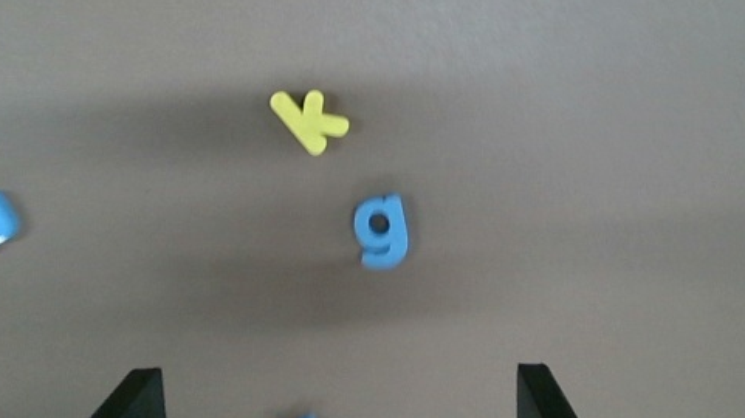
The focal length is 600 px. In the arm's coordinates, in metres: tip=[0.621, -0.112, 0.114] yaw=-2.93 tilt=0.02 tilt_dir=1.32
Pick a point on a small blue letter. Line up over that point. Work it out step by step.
Small blue letter: pixel (384, 243)
Where the gripper would land: (357, 250)
Gap right in the picture ≈ 0.012 m
Gap up in the picture ≈ 0.006 m
Picture right, in the arm's axes = (cos(yaw), sin(yaw)) = (cos(-2.93), sin(-2.93)) = (-0.978, -0.210)
Picture up, in the arm's axes = (-sin(yaw), cos(yaw)) = (0.210, -0.978)
Move = gap right × picture right + gap up × picture up = 0.012 × (-0.978, -0.210) + 0.006 × (0.210, -0.978) = (-0.010, -0.008) m
Goal = tip + move = (0.621, -0.112) + (-0.010, -0.008) = (0.611, -0.120) m
Distance to move = √((-0.010)² + (-0.008)²) = 0.013 m
Already lined up (within 0.02 m)? 0.013 < 0.02, so yes
